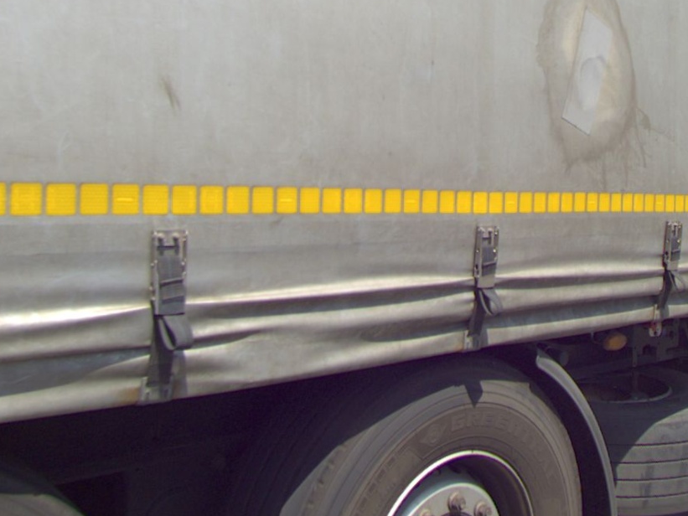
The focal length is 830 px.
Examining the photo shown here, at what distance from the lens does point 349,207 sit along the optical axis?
1910mm

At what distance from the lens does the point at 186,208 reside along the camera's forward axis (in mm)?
1635

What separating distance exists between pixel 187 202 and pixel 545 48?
0.85 m

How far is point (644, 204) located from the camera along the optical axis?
264 centimetres

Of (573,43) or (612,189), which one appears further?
(612,189)

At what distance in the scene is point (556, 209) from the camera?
2277mm

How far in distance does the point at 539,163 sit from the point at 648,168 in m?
0.68

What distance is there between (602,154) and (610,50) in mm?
259

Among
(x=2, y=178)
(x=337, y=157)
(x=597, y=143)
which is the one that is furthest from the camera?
(x=597, y=143)

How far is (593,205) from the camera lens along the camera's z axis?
2344 millimetres

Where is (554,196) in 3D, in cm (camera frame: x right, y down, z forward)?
(56, -16, 217)

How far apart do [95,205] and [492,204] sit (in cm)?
109

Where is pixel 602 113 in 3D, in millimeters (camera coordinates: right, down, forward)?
(657, -350, 2038)

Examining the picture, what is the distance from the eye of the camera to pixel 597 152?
203cm

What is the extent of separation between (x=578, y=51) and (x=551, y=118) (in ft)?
0.81

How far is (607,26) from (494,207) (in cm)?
53

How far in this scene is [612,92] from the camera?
207 centimetres

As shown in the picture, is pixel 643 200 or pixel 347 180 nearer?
pixel 347 180

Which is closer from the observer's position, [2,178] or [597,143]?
[2,178]

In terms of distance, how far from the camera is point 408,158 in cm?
164

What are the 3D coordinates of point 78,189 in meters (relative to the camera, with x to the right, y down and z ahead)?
(-0.43, -0.11, 1.39)

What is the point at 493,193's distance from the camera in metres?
2.12

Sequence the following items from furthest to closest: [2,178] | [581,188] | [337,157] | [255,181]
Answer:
[581,188] > [255,181] > [337,157] > [2,178]
